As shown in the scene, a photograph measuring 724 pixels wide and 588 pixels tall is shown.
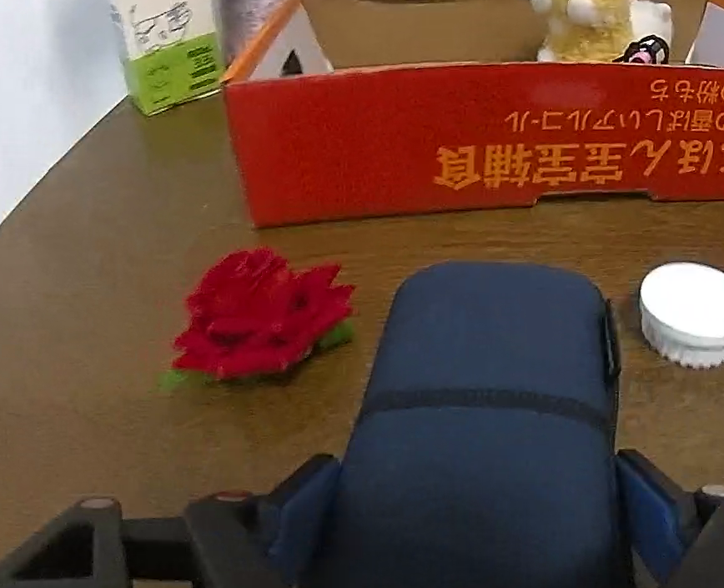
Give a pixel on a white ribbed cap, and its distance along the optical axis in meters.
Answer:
(696, 311), 0.184 meters

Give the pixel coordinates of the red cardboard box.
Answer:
[550, 148]

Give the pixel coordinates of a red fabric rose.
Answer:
[265,311]

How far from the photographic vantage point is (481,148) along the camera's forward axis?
25.7 centimetres

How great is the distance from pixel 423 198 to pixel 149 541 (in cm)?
21.0

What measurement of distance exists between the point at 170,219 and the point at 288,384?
0.145 m

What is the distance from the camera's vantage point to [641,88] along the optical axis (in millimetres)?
234

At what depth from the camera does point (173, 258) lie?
0.279 metres

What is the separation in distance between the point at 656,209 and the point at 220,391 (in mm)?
208

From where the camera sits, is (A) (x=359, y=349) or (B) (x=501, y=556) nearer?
(B) (x=501, y=556)

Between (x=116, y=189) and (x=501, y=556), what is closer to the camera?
(x=501, y=556)

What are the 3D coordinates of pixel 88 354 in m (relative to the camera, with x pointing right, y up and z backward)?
(-0.110, -0.023, -0.231)

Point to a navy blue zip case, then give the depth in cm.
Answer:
[490, 390], 14.3 cm

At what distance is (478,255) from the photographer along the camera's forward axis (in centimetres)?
25.1

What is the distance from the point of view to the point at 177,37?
0.436m

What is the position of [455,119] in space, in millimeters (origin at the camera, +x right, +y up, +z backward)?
(37, 72, -248)

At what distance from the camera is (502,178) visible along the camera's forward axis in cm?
26.6

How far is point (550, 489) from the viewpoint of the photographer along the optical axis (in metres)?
0.120

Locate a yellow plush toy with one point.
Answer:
(583, 4)

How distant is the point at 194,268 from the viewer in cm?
27.0

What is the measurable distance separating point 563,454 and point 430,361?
0.139ft

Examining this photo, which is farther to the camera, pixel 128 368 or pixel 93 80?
pixel 93 80
